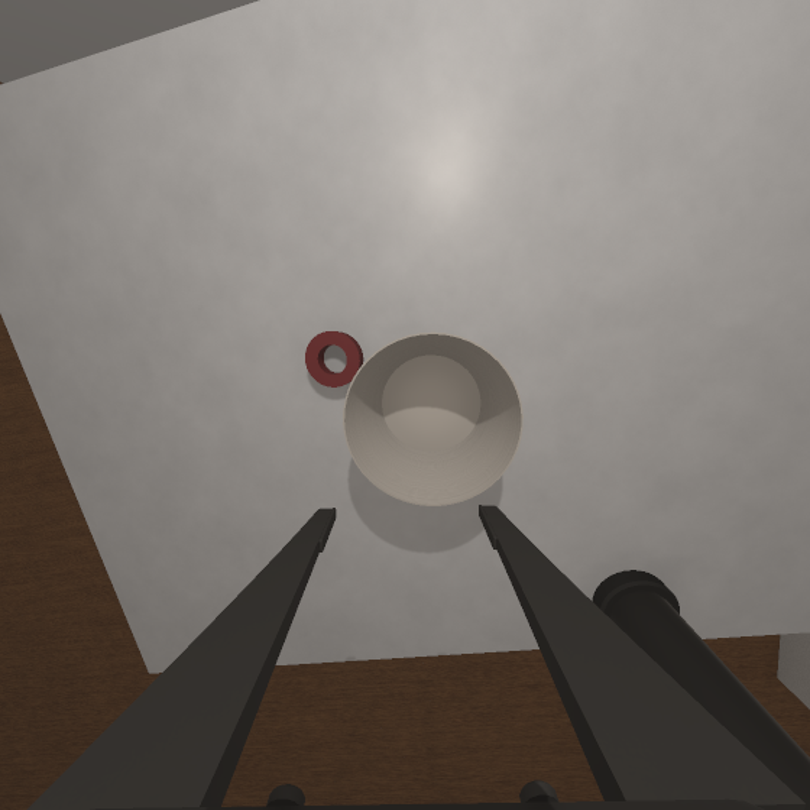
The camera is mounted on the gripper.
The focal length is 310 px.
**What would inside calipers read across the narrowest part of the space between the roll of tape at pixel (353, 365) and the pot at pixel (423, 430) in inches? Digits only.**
1.1

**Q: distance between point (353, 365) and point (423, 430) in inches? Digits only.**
4.2

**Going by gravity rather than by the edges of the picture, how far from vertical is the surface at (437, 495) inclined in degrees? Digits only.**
13

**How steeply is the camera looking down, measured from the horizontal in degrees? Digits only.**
77

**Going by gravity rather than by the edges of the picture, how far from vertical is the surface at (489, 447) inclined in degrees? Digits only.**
14

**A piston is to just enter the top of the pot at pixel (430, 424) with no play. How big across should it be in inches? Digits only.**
6.0

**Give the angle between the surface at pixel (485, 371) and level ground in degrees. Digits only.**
76

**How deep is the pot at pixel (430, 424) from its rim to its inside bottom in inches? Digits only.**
3.2

